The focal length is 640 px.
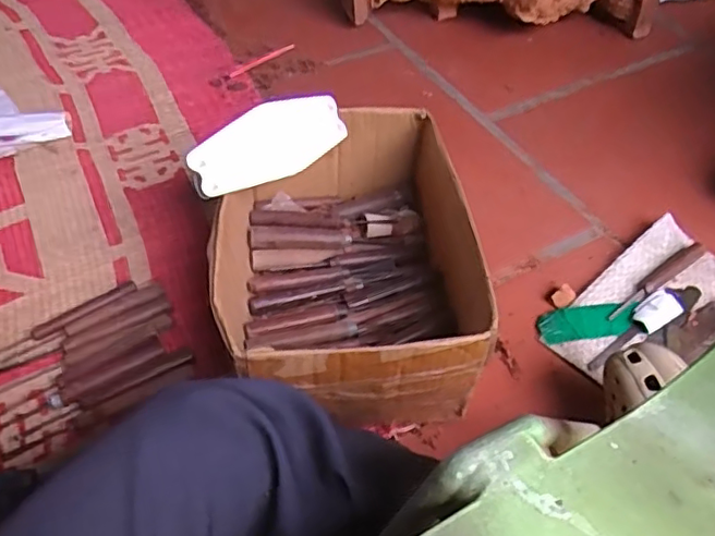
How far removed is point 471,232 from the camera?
23.60 inches

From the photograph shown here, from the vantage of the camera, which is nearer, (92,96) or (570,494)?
(570,494)

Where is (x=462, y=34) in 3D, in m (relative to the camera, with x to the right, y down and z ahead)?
(0.182, -0.404, 1.101)

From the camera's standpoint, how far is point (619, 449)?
37.9 cm

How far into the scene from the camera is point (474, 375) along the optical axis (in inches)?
22.81

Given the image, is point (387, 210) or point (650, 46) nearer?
point (387, 210)

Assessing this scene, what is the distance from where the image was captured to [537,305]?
2.457 feet

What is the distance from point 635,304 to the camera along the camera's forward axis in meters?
0.74

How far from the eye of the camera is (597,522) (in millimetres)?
353

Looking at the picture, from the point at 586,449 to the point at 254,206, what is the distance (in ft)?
1.68

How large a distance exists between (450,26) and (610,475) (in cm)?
90.2

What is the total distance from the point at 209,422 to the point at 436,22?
879mm

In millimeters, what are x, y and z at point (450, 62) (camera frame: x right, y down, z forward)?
(163, -360, 1118)

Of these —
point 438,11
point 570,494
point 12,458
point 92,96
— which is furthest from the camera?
point 438,11

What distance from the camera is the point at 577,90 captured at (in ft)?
3.30

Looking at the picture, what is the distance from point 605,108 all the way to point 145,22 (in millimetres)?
767

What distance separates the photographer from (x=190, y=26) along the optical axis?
105.4 centimetres

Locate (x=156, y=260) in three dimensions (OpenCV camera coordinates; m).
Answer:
(-0.246, -0.009, 0.779)

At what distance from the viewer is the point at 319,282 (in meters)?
0.71

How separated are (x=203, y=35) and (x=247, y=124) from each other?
0.50 metres

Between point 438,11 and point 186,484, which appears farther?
point 438,11

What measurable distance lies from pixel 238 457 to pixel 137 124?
62.9 cm

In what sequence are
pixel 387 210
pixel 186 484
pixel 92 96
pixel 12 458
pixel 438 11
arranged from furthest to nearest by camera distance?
pixel 438 11 > pixel 92 96 > pixel 387 210 > pixel 12 458 > pixel 186 484
